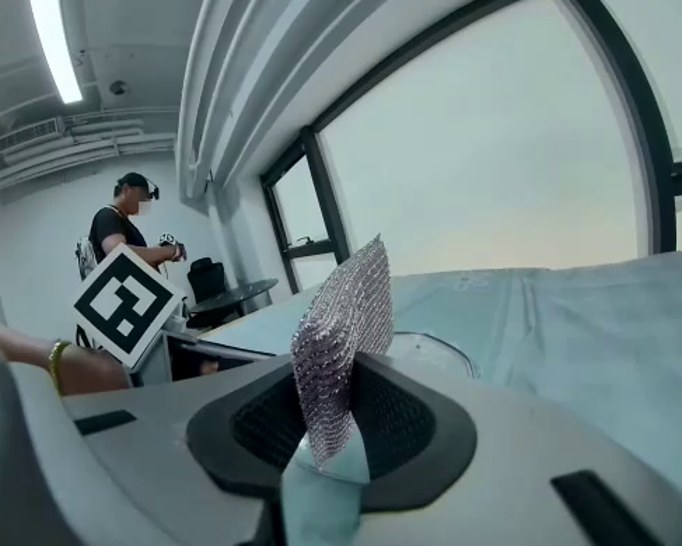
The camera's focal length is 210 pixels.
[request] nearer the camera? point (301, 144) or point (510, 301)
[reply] Point (510, 301)
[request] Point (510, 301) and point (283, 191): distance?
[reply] 7 ft
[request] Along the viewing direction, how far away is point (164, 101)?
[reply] 6 ft
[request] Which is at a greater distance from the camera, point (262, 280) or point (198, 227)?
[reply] Point (198, 227)
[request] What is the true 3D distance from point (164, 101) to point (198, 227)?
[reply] 6 ft
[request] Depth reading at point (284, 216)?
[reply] 7 ft
